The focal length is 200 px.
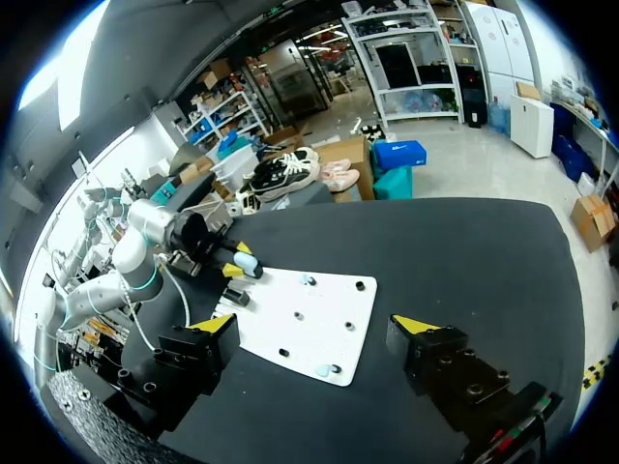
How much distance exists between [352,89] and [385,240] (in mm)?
5615

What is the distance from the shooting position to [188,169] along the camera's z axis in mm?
2012

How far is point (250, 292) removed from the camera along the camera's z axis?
36.6 cm

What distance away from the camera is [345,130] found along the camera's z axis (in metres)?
2.830

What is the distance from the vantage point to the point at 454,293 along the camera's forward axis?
22.2cm

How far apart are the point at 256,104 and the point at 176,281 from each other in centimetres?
340.4

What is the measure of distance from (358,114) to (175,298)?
155.77 inches

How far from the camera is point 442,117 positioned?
2.171m

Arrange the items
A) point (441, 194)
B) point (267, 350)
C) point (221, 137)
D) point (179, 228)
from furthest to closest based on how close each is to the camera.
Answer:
point (221, 137)
point (441, 194)
point (179, 228)
point (267, 350)

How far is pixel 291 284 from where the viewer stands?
34.0 cm

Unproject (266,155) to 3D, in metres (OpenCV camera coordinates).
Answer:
(-0.638, -1.182, 2.520)

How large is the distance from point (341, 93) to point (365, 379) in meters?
6.102

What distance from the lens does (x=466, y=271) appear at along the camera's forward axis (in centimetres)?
23.0

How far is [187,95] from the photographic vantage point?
3190 millimetres

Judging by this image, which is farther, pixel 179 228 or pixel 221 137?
pixel 221 137

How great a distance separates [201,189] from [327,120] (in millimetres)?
3269

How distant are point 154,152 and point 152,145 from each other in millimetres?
188

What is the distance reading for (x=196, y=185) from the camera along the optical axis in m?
1.360

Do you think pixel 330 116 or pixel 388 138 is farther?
pixel 330 116

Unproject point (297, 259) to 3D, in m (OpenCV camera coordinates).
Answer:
(-0.031, 0.032, 0.384)

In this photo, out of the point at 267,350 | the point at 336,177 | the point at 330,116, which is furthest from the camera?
the point at 330,116

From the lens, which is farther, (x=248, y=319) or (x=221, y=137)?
(x=221, y=137)

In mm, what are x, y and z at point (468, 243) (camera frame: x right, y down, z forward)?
(243, 1, 254)
